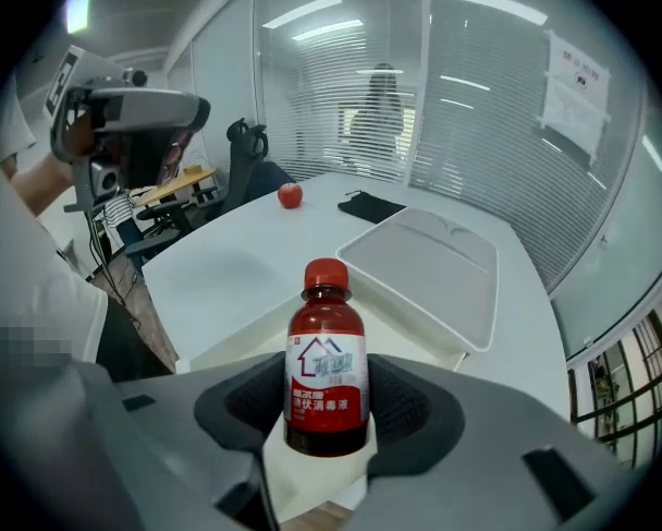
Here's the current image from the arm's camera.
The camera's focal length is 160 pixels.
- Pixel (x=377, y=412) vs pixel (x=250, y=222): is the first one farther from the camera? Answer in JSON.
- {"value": false}
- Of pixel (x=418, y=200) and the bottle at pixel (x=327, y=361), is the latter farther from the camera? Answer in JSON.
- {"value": false}
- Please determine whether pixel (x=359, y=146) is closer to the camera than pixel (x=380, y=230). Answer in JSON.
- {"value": false}
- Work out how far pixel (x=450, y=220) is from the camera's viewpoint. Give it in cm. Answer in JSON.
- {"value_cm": 27.6}
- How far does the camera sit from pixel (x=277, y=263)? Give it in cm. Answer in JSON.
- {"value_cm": 30.6}
